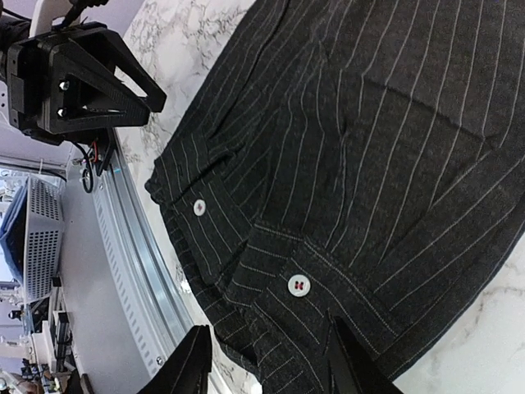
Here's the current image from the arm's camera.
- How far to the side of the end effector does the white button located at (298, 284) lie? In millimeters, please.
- My estimate is 20 millimeters to the right.
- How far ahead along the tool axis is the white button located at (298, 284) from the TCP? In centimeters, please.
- The white button located at (298, 284): 4.2 centimeters.
